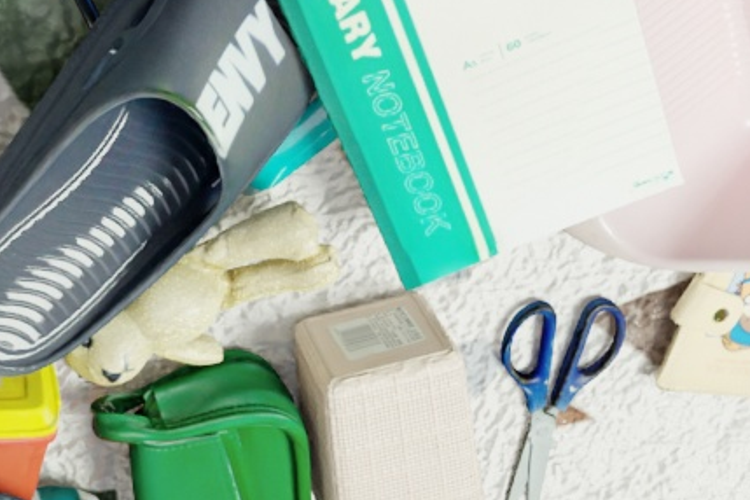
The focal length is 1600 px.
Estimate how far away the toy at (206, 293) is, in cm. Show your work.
Opposite edges: (86, 381), (316, 220)
Physical span ≈ 14.6 cm
Span in the image = √((316 - 86)² + (381 - 220)²) = 281 px
Depth = focal length × physical span / span in the image = 1600 × 14.6 / 281 = 83.1 cm
